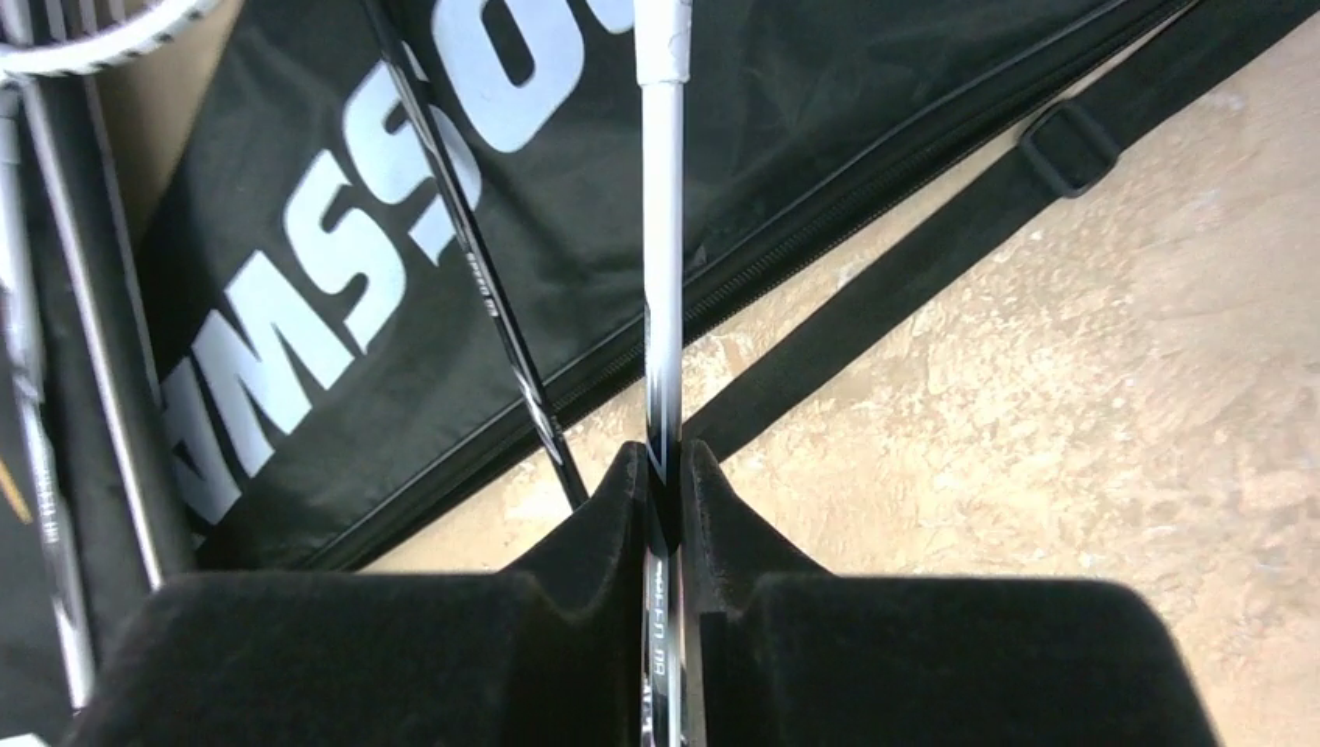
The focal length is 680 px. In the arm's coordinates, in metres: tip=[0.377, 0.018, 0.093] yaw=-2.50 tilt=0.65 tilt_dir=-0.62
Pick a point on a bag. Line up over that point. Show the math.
Bag: at (346, 419)
Where the gripper would land: (722, 367)
Offset right in the image ≈ -0.133 m
Offset up in the image ≈ -0.022 m
Image right, in the arm's axes = (cos(yaw), sin(yaw)) = (cos(-2.50), sin(-2.50)) = (-0.801, -0.598)
Image up, in the arm's axes = (-sin(yaw), cos(yaw)) = (0.598, -0.801)
Move = offset right × image right + offset up × image up = -0.133 × (-0.801, -0.598) + (-0.022) × (0.598, -0.801) = (0.093, 0.097) m
Target = tip + move = (0.377, 0.018) + (0.093, 0.097) = (0.470, 0.115) m
Length of the move = √(0.093² + 0.097²) = 0.134 m
Lined up before moving (within 0.02 m)? 0.134 ≥ 0.02, so no
